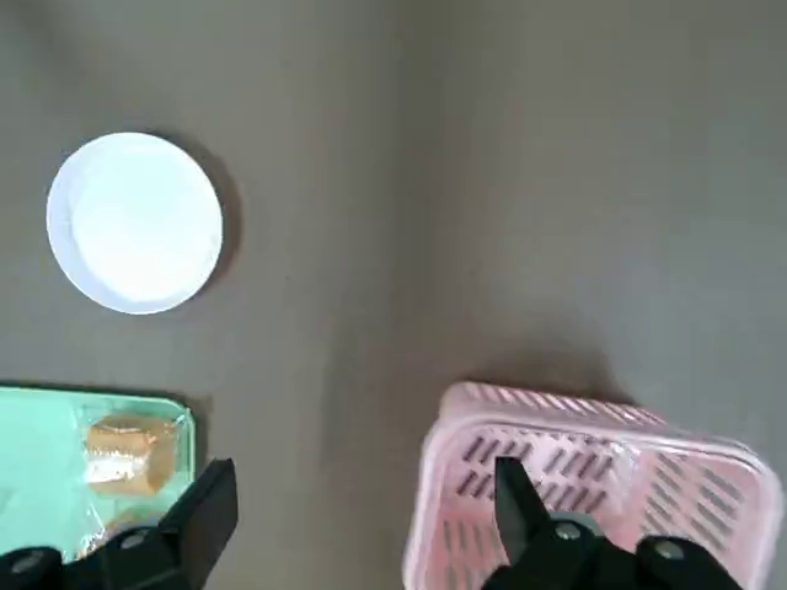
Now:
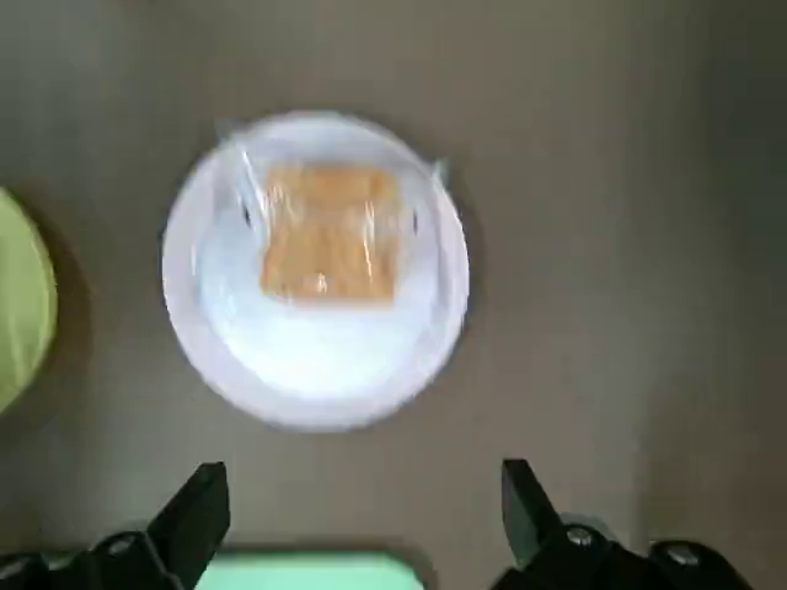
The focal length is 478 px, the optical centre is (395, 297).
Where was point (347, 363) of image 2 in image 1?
[156, 281]
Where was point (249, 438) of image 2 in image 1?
[97, 321]
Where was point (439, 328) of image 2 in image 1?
[208, 265]
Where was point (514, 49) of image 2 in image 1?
[265, 104]
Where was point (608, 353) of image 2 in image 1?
[311, 292]
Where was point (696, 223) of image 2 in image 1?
[366, 219]
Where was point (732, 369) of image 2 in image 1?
[384, 310]
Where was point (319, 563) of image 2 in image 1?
[133, 401]
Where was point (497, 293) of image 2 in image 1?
[248, 249]
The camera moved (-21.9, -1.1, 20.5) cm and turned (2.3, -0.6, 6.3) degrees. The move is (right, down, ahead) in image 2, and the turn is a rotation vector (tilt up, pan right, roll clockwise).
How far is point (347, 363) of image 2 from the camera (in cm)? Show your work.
In image 1: (156, 281)
Lens distortion: small
Without the rotation = (156, 281) rotated by (-2.3, 0.6, -6.3) degrees = (163, 326)
Disparity in x = 163 - 347 = -184 px
Pixels from centre = 163 - 395 = -232 px
Depth = (focal length · move right - pixels from centre · move ahead) / disparity = (478 · (-21.9) - (-232) · 20.5) / (-184) = (-10468.2 - (-4756)) / (-184) = -5712.2 / (-184) = 31.0 cm
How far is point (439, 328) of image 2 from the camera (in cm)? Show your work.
In image 1: (208, 265)
Lens distortion: small
Without the rotation = (208, 265) rotated by (-2.3, 0.6, -6.3) degrees = (213, 305)
Disparity in x = 213 - 439 = -226 px
Pixels from centre = 213 - 395 = -182 px
Depth = (focal length · move right - pixels from centre · move ahead) / disparity = (478 · (-21.9) - (-182) · 20.5) / (-226) = (-10468.2 - (-3731)) / (-226) = -6737.2 / (-226) = 29.8 cm
